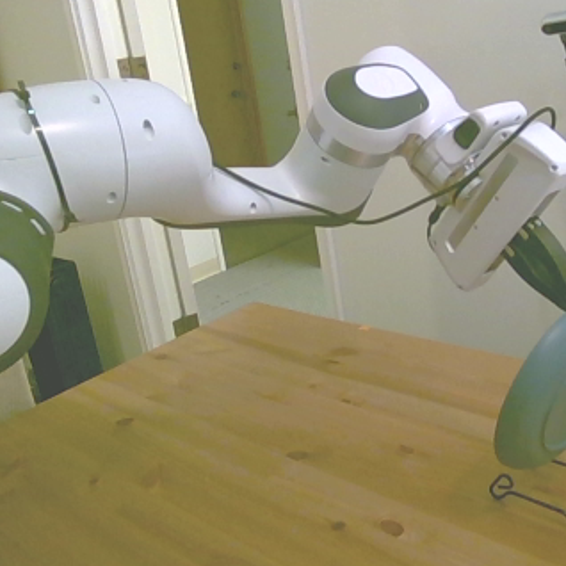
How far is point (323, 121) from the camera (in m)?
0.662
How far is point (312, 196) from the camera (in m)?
0.713
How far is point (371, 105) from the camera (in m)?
0.645
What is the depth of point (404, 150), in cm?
71.3
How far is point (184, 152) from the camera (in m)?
0.543
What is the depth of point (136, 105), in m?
0.521
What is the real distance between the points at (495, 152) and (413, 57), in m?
0.155
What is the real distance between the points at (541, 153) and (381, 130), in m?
0.147
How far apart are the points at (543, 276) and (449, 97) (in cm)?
20.7
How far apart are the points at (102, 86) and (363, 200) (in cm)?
30.3
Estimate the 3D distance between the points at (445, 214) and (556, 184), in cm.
13.6
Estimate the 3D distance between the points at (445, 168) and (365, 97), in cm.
10.8
